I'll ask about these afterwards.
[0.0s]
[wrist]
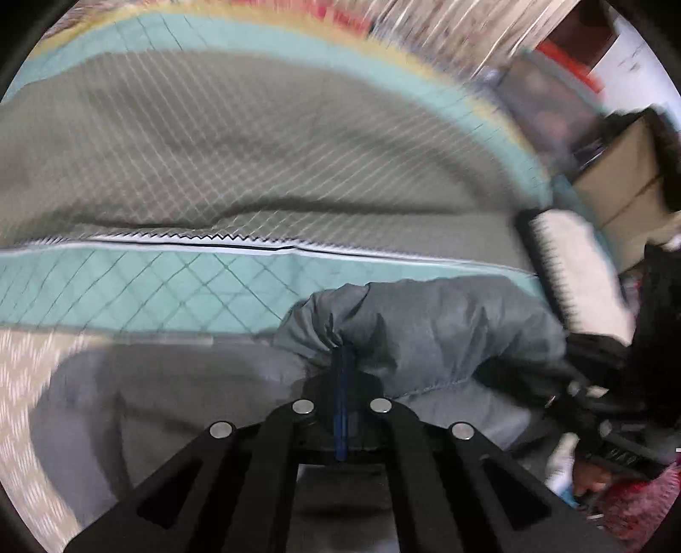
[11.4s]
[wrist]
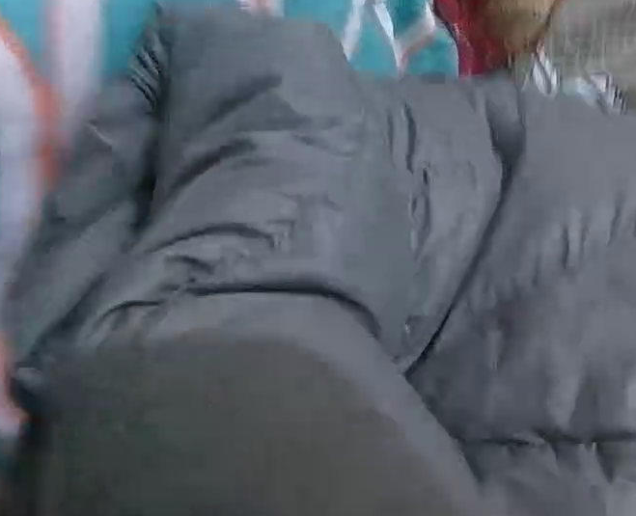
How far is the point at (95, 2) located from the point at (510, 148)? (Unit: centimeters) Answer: 10.8 centimetres
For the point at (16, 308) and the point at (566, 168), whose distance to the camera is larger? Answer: The point at (566, 168)
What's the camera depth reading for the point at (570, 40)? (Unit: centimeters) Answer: 34.5 centimetres
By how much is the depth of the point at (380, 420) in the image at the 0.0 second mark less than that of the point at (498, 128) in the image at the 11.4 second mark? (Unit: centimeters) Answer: 7.4 centimetres
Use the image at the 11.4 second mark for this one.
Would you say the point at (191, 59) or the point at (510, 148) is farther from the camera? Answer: The point at (510, 148)
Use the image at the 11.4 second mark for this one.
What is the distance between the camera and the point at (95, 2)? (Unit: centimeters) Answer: 12.7 centimetres
